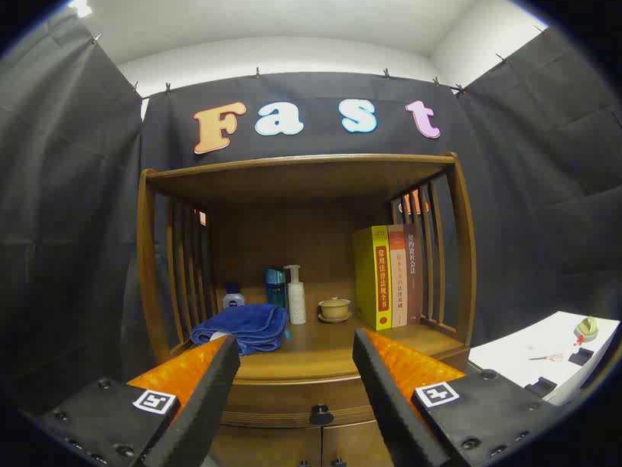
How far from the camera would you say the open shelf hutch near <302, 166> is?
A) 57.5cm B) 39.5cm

B

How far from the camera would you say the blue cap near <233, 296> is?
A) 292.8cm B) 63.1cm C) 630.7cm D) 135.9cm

B

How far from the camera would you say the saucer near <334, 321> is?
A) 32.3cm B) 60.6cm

B

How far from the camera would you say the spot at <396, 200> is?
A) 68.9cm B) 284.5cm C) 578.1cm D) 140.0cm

A

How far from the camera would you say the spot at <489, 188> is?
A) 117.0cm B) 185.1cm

A

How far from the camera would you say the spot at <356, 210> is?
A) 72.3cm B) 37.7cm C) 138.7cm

A

